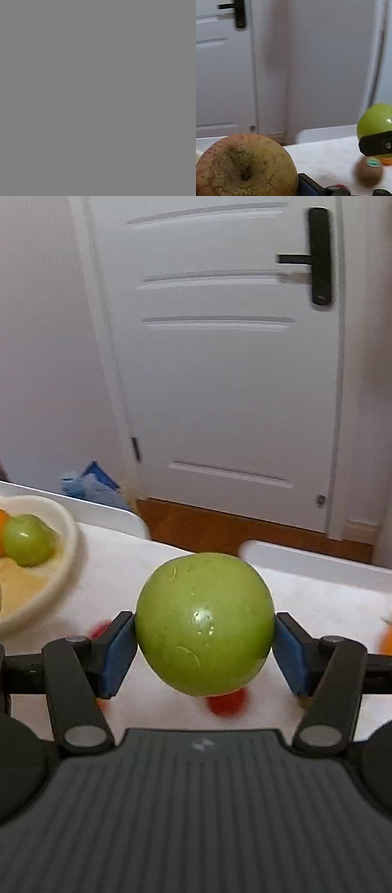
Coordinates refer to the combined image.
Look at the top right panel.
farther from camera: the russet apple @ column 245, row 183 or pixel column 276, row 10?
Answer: pixel column 276, row 10
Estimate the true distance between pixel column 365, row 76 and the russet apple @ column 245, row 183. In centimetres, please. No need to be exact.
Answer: 42 centimetres
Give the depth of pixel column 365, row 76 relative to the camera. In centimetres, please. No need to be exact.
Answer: 47 centimetres
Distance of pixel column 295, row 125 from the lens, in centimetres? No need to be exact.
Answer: 122 centimetres
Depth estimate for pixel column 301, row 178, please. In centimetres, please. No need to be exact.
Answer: 13 centimetres
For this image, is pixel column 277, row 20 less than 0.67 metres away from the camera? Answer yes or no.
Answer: no
